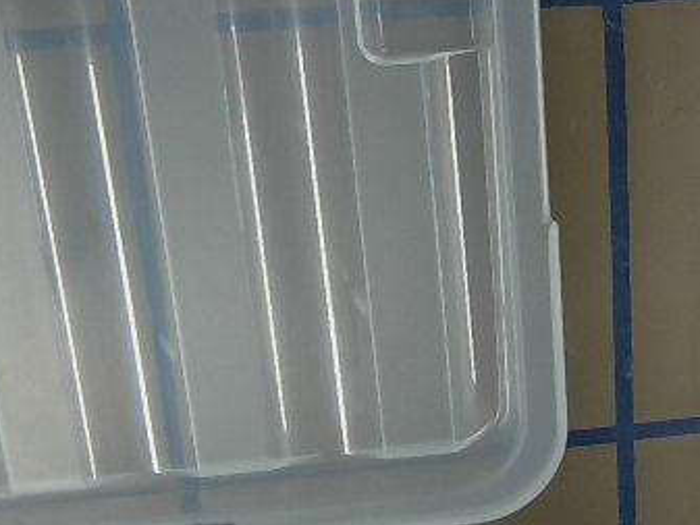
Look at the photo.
**More than 90 centimetres between the camera and pixel 298,241? Reply YES or NO.**
NO

**More than 74 centimetres between the camera and pixel 649,449? Reply YES or NO.**
NO

**More than 20 centimetres between the camera and pixel 439,482? Reply YES or NO.**
YES

**More than 80 centimetres between the camera and pixel 653,486? Reply YES or NO.**
NO

**More than 80 centimetres between the camera and pixel 235,223? Reply YES or NO.**
NO

**More than 99 centimetres between the camera and pixel 360,262? Reply YES or NO.**
NO

